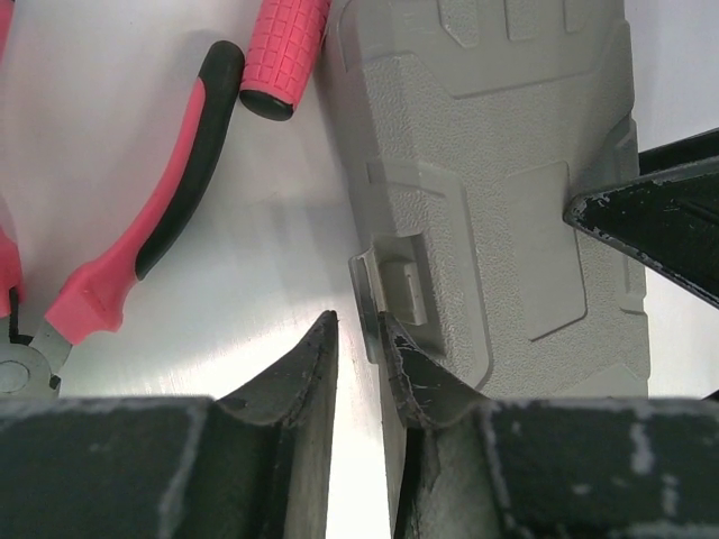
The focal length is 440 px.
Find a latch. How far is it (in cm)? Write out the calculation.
Position in the image: (397, 290)
Opposite edges: (359, 305), (431, 292)
Size in pixels = √((431 − 359)² + (305 − 292)²) = 73 px
Physical size ≈ 2.8 cm
Depth = focal length × physical size ÷ size in pixels = 440 × 2.8 ÷ 73 = 16.9 cm
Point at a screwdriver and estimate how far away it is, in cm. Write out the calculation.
Position in the image: (287, 51)
Opposite edges: (250, 44), (315, 64)
Size in pixels = √((315 − 250)² + (64 − 44)²) = 68 px
Physical size ≈ 2.2 cm
Depth = focal length × physical size ÷ size in pixels = 440 × 2.2 ÷ 68 = 14.2 cm
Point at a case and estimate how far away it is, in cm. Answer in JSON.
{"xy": [494, 168], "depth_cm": 16.2}
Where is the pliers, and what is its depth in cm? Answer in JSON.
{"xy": [146, 224], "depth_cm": 13.7}
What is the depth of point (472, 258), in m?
0.165
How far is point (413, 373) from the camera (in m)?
0.092
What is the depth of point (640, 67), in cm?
23.7
